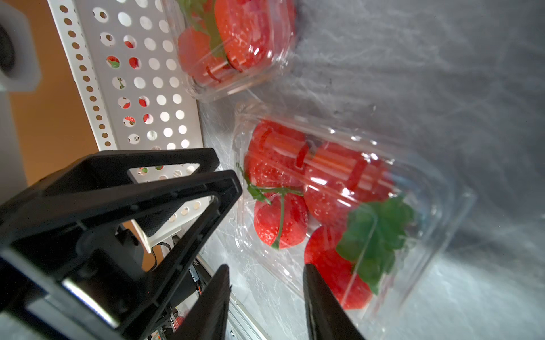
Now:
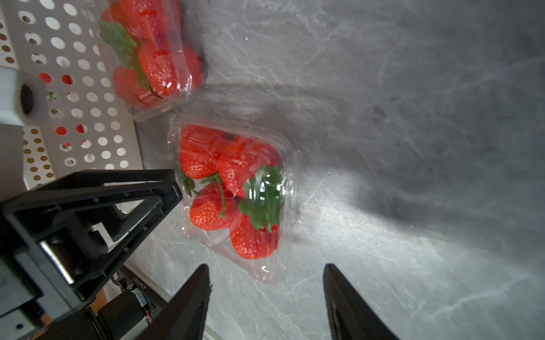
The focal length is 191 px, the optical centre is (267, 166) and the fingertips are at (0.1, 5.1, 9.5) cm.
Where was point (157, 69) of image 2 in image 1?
[238, 28]
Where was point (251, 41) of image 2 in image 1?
out of view
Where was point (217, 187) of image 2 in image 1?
[294, 204]
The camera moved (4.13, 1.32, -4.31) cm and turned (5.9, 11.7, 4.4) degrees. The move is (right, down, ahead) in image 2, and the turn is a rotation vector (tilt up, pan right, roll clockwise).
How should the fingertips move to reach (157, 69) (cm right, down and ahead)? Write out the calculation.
Same point in image 1: (238, 28)
Lens distortion: small
Without the rotation = (238, 28) rotated by (-5.9, -11.7, -4.4) degrees = (190, 53)
Disparity in x = 190 − 157 = 33 px
Pixels from centre = 190 − 267 = -77 px
Depth = (focal length × move right − pixels from centre × move ahead) ÷ disparity = (191 × 4.13 − (-77) × (-4.31)) ÷ 33 = (788.83 − 331.87) ÷ 33 = 456.96 ÷ 33 = 13.8 cm
Right of the camera ≈ -7.9 cm
Down from the camera ≈ -6.5 cm
Offset = (right, down, depth) − fingertips = (-7.9, -6.5, 13.8) − (0.1, 5.1, 9.5) = (-8.0, -11.6, 4.3) cm
Would the fingertips close on that exact spot? no
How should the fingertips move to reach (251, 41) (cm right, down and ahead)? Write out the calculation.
Same point in image 1: out of view, so can't triangulate
Depth by eye ≈ 13.2 cm
Right of the camera ≈ -1.1 cm
Down from the camera ≈ -8.0 cm
Offset = (right, down, depth) − fingertips = (-1.1, -8.0, 13.2) − (0.1, 5.1, 9.5) = (-1.2, -13.1, 3.7) cm
Would the fingertips close on that exact spot? no
